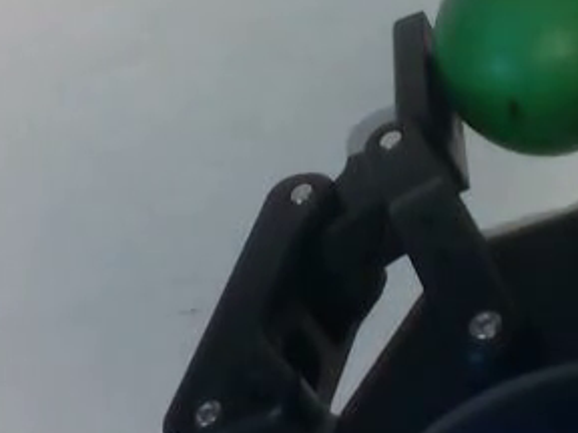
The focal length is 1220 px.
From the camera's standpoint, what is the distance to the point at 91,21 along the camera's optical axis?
0.449 m

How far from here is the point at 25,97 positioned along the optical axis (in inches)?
18.68

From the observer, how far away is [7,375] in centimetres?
57.0

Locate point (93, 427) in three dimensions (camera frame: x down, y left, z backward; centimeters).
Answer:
(9.8, 9.0, -58.2)

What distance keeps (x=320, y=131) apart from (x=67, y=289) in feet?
0.465

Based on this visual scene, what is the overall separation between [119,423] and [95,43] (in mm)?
202

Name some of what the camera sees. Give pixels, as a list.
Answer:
- ball (542,43)

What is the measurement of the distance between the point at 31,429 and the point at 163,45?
227 mm

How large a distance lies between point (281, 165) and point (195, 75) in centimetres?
4.9

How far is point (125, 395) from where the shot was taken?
0.566m

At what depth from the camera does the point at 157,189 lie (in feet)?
1.612

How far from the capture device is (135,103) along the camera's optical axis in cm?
46.8

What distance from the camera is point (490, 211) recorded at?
469 mm

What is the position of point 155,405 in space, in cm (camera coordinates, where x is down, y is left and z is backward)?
(8.6, 6.0, -56.6)

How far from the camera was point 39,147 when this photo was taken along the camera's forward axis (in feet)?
1.601
